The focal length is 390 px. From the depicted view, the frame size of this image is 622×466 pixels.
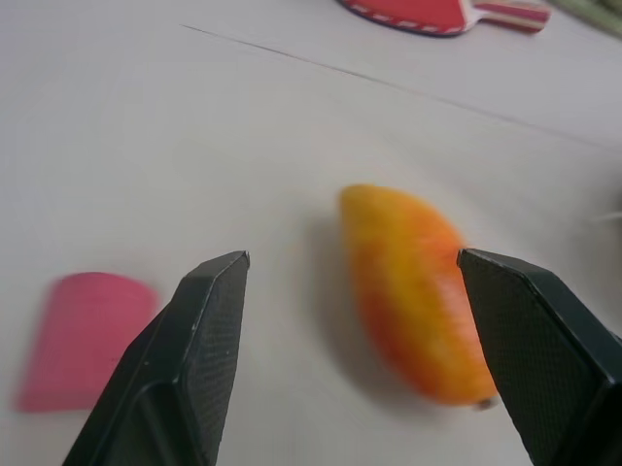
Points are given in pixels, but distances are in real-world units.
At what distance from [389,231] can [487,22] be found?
35.9cm

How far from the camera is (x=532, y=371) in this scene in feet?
0.23

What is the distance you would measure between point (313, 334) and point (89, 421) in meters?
0.10

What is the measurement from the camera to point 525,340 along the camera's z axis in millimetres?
71

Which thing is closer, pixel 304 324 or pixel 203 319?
pixel 203 319

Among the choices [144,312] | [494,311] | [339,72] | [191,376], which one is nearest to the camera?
[191,376]

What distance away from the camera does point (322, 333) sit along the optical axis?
0.15 meters

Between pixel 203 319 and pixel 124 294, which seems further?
pixel 124 294

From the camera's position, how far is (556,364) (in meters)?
0.06

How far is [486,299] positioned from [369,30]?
0.31 metres

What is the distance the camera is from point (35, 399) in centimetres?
12.1

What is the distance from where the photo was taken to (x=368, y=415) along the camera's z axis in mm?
135

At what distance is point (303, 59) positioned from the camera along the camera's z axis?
0.923ft

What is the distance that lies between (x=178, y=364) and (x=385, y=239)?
0.361 ft

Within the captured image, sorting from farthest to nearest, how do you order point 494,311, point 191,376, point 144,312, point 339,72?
point 339,72
point 144,312
point 494,311
point 191,376

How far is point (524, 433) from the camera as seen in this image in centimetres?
7.1

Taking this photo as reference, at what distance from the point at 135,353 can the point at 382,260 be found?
0.351 feet

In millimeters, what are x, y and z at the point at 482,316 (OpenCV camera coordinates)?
(40, 19, 89)

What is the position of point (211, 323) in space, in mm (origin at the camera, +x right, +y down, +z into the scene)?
(-18, 16, 69)

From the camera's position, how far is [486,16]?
15.73 inches

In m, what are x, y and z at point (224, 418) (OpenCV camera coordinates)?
(-0.017, 0.036, 0.074)

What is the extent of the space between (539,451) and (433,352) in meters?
0.07

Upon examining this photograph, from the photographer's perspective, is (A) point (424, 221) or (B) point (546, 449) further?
(A) point (424, 221)
